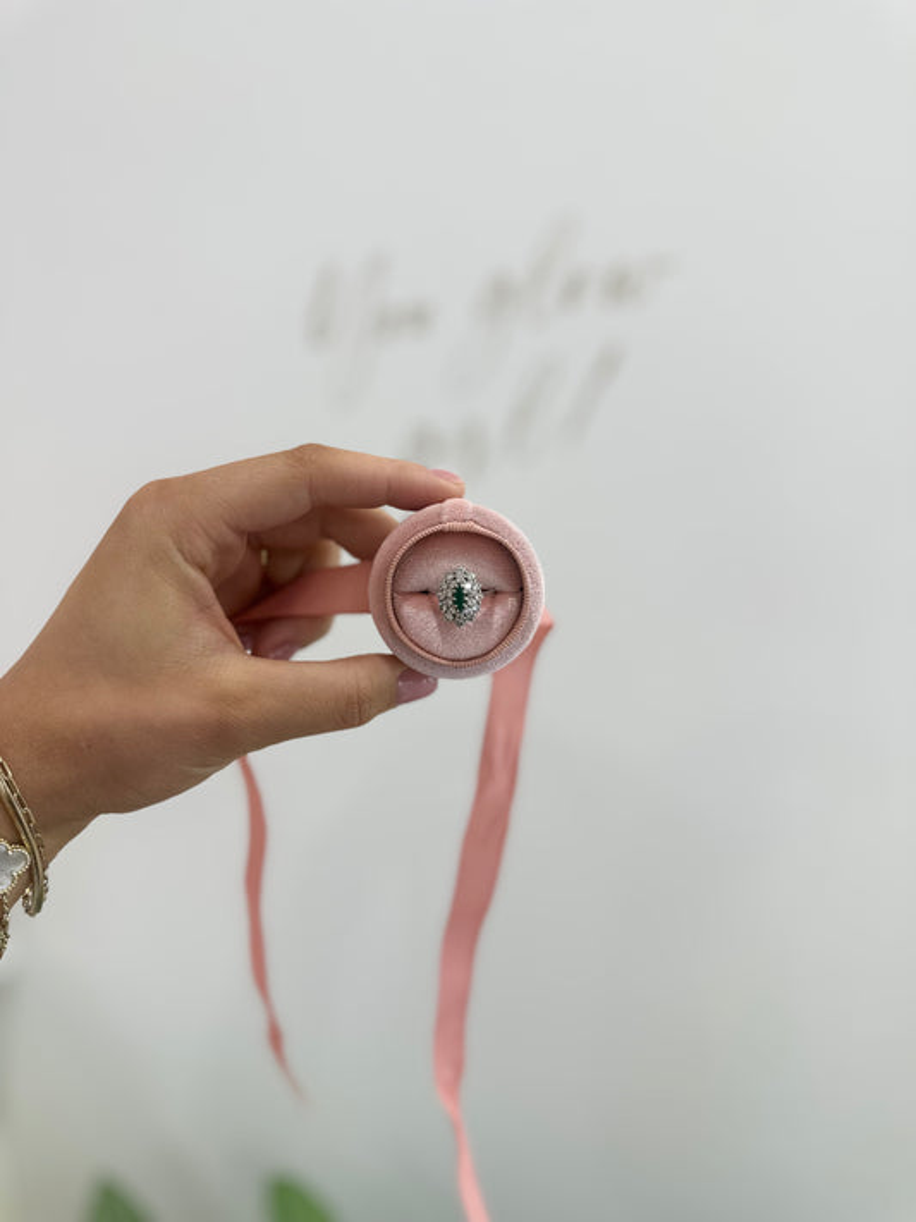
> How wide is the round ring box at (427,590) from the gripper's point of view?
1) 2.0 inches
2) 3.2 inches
1)
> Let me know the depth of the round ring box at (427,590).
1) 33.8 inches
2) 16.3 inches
2)
